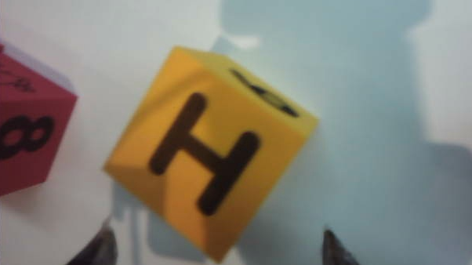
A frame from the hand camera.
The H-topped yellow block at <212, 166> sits 19 millimeters from the gripper's fingertips.
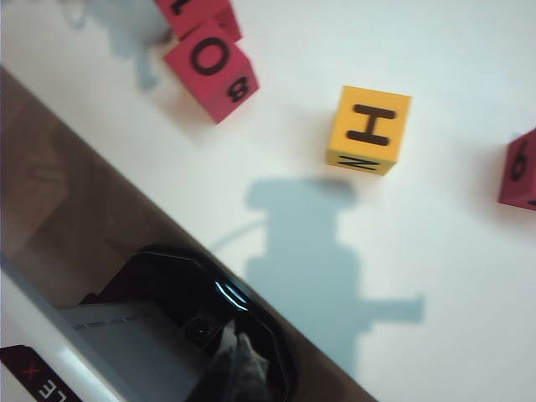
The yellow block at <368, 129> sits 211 millimeters from the gripper's fingertips.
